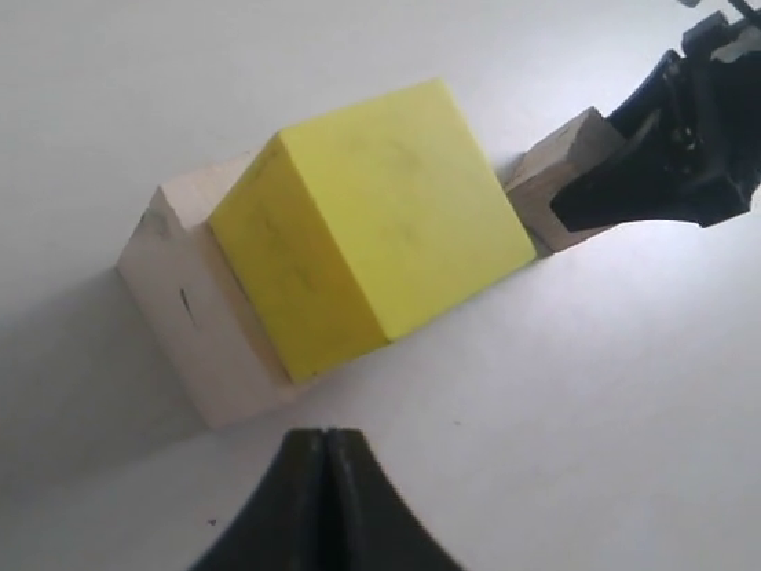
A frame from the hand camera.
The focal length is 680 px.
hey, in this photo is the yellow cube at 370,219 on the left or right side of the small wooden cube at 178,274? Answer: right
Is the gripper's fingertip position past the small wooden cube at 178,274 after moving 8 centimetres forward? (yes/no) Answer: no
